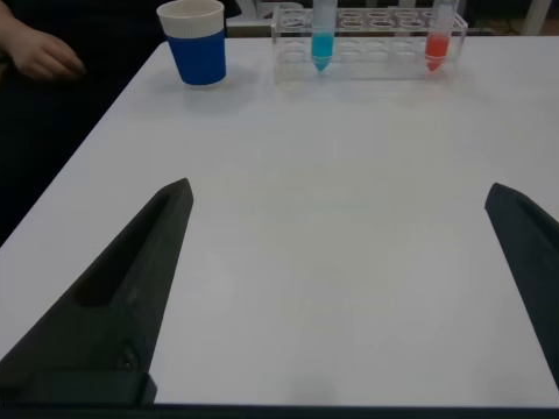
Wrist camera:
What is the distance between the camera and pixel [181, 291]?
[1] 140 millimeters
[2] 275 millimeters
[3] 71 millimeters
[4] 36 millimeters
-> 2
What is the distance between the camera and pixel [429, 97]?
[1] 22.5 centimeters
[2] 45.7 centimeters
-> 2
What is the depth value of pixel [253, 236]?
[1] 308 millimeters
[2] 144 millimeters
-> 1
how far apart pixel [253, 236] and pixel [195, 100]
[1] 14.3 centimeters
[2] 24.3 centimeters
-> 2
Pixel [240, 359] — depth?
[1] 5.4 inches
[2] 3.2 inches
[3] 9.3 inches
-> 3
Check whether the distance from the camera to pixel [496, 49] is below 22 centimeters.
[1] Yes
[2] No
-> 2
